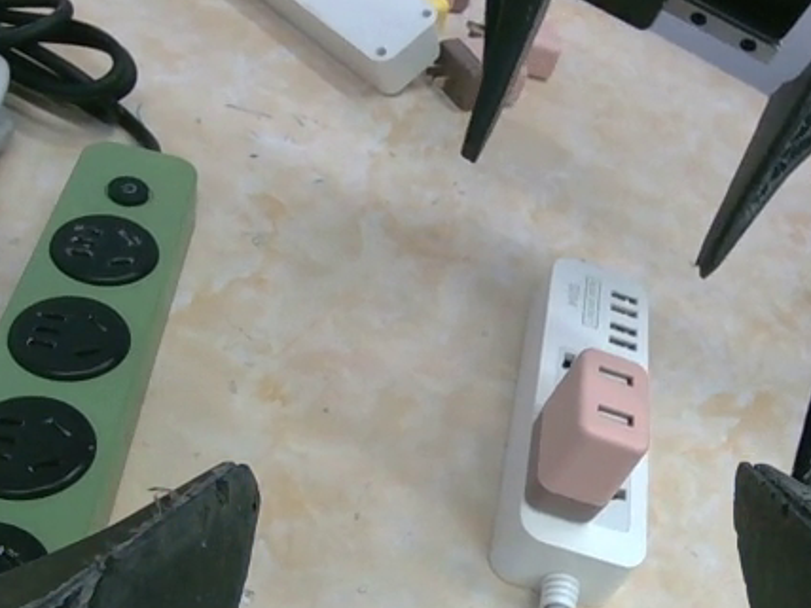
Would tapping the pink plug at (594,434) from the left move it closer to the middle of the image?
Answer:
No
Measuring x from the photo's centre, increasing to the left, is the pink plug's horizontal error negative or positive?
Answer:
Negative
